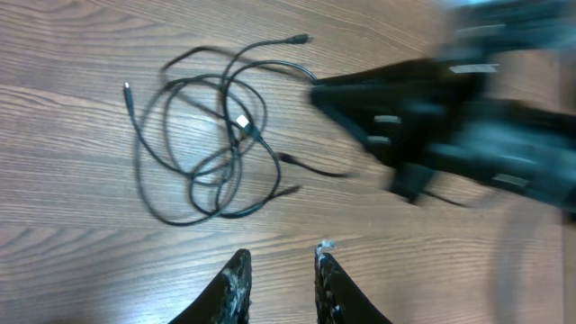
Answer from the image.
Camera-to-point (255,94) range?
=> Close to 45 centimeters.
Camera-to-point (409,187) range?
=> Close to 19 centimeters.
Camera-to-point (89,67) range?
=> Close to 37 centimeters.
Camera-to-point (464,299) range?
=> Close to 61 centimeters.
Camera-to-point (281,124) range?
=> Close to 47 centimeters.
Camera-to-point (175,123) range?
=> Close to 40 centimeters.
